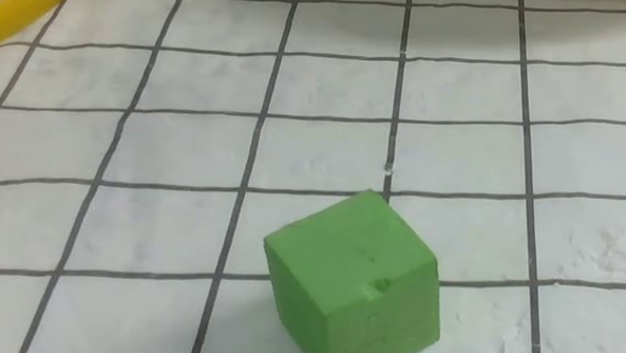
**Question:** Check which of the surface at (603, 339) and the surface at (121, 3) is farther from the camera.
**Answer:** The surface at (121, 3).

**Question:** distance from camera to the green cube at (354, 290) (millimeters)?
**Answer:** 227 millimetres.

**Question:** From the camera's viewpoint, is the surface at (10, 155) closer in than the surface at (500, 230)? Yes or no?
**Answer:** No.

**Question:** So how far away from us is the surface at (60, 113) in this picture (millimeters)?
**Answer:** 348 millimetres.

**Question:** depth from camera for the surface at (547, 108)
(in millimeters)
**Answer:** 329 millimetres.

